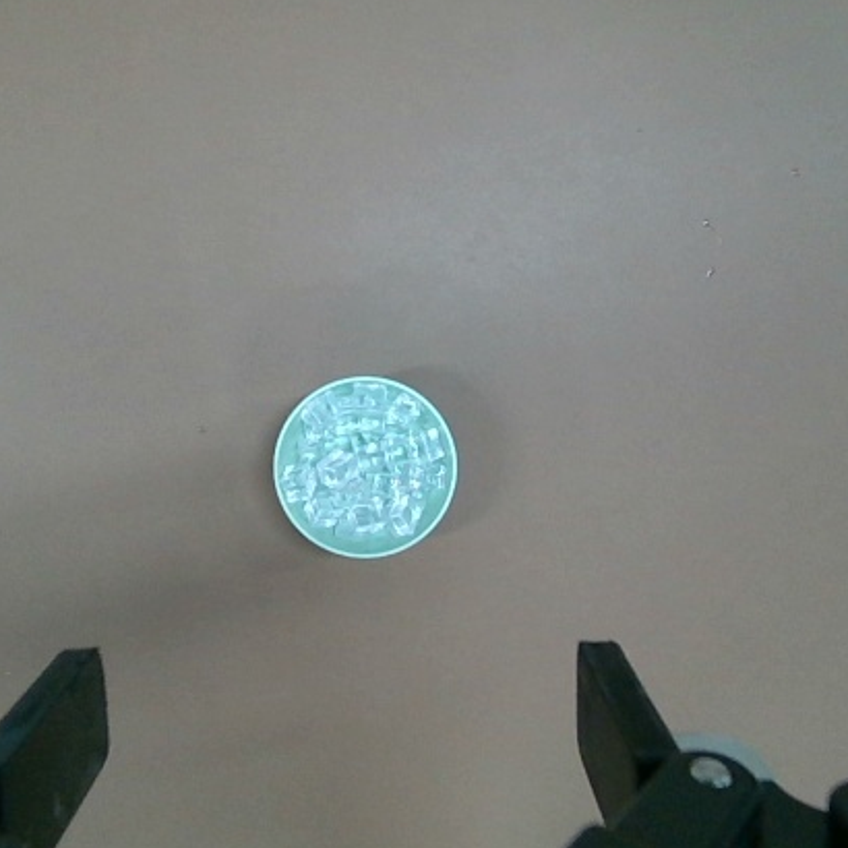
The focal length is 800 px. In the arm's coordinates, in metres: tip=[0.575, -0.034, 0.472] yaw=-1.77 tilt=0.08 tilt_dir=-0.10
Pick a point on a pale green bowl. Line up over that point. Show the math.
Pale green bowl: at (387, 544)
Where the gripper would land: (381, 426)
Gap right in the picture ≈ 0.003 m
Gap up in the picture ≈ -0.088 m
Picture right, in the arm's axes = (cos(yaw), sin(yaw)) = (cos(-1.77), sin(-1.77)) = (-0.198, -0.980)
Picture up, in the arm's axes = (-sin(yaw), cos(yaw)) = (0.980, -0.198)
Move = gap right × picture right + gap up × picture up = 0.003 × (-0.198, -0.980) + (-0.088) × (0.980, -0.198) = (-0.087, 0.014) m
New position = tip + move = (0.575, -0.034) + (-0.087, 0.014) = (0.488, -0.020) m
Distance to move = √((-0.087)² + 0.014²) = 0.088 m
Lined up to begin with (within 0.02 m)? 0.088 ≥ 0.02, so no
